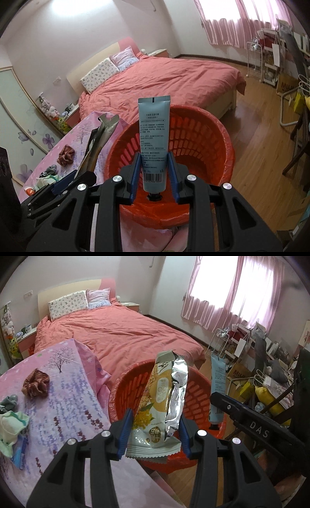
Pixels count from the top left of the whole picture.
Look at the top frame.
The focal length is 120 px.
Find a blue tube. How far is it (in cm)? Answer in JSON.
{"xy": [154, 135], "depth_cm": 11.3}
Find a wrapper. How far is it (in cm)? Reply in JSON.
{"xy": [98, 141], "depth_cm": 16.0}
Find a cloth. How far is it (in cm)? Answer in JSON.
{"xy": [83, 133], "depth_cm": 36.7}
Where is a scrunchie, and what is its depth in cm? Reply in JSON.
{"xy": [65, 155], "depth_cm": 28.4}
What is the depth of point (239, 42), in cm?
114.4
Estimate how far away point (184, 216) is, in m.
0.122
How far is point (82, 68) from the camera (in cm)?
165.6
